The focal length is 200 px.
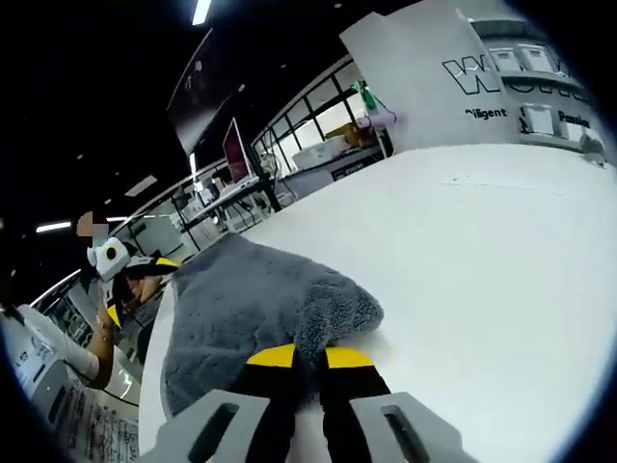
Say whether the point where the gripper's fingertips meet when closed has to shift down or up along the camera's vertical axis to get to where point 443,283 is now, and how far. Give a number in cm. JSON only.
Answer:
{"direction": "up", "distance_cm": 2.6}

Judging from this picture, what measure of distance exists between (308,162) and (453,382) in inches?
95.65

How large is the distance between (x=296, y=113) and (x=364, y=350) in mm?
5327

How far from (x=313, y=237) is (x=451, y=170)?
0.384m

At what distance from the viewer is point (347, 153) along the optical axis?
2215mm

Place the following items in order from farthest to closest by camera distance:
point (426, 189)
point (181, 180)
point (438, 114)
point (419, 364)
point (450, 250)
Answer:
point (181, 180)
point (438, 114)
point (426, 189)
point (450, 250)
point (419, 364)

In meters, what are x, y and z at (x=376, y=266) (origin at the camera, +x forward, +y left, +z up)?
(0.201, -0.069, -0.019)

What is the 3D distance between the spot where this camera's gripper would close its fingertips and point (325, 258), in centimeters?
14.1

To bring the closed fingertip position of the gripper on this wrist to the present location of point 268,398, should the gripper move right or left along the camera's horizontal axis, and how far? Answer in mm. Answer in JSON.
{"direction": "left", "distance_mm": 26}

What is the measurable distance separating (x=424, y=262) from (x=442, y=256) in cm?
2.0

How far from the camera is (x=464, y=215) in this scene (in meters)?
0.205

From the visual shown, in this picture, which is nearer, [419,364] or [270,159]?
[419,364]

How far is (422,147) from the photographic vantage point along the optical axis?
1997 millimetres

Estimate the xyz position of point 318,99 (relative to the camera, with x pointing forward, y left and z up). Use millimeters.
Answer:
(3464, -191, 3134)

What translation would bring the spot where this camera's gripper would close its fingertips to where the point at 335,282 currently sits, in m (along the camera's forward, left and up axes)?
(0.012, -0.007, 0.032)

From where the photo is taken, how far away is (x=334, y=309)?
0.119m

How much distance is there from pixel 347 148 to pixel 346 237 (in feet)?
8.183

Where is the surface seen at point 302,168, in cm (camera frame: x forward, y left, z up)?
(248.5, 9.5, 102.9)

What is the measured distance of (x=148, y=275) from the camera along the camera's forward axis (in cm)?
30.6

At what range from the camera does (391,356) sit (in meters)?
0.109

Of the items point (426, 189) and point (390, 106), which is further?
point (390, 106)

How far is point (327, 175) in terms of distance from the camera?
2.095 m

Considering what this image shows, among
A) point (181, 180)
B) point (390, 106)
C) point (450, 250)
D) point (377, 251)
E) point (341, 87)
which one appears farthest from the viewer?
point (181, 180)

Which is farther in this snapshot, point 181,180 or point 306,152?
point 181,180

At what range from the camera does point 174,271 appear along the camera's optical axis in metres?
0.316

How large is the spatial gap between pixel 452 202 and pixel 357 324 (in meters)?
0.259

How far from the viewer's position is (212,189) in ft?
20.477
